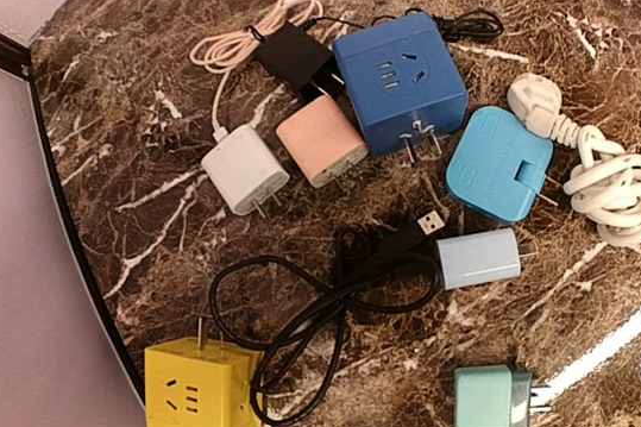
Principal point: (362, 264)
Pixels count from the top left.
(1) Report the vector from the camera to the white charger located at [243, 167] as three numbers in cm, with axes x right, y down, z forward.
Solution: [-7.5, -6.0, 24.2]
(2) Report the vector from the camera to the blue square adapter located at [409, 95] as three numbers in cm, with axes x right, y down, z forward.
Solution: [2.4, -8.7, 19.7]
